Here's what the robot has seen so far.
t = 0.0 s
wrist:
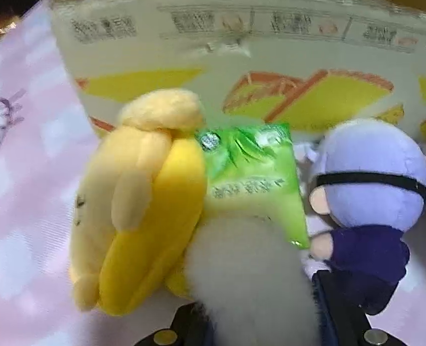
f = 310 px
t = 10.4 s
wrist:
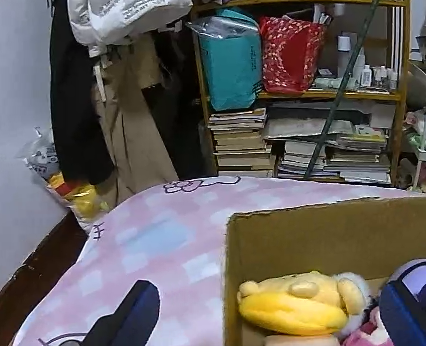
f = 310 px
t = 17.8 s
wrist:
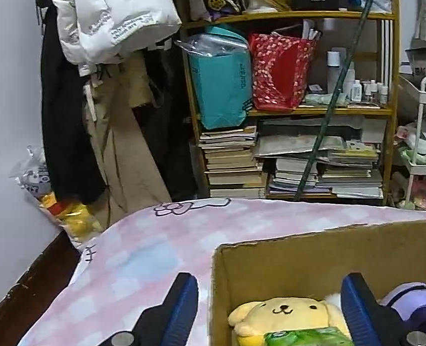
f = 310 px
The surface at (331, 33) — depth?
41.2 inches.

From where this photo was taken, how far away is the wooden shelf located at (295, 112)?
37.6 inches.

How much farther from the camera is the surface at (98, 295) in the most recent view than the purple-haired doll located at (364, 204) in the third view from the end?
9.6 inches.

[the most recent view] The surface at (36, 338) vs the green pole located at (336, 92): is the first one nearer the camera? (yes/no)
Yes.

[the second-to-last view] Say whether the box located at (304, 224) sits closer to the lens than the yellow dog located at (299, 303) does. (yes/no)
No.

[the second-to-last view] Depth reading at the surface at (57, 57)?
33.2 inches.

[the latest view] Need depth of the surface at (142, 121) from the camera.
42.8 inches.

